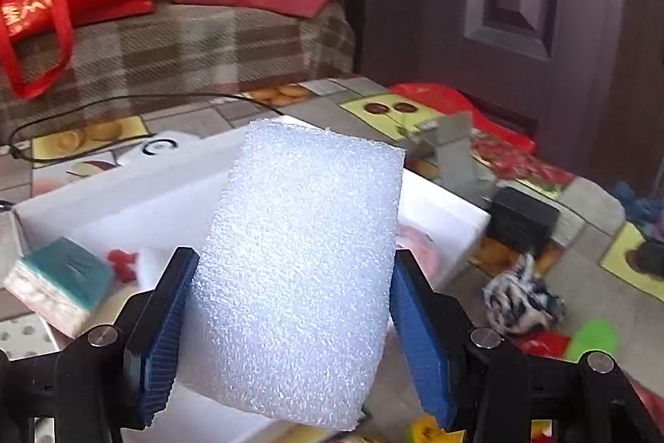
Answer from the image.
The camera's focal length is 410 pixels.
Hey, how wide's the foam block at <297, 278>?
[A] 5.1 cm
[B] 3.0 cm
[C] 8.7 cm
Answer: A
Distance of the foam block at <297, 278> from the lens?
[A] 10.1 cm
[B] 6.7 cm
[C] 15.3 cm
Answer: A
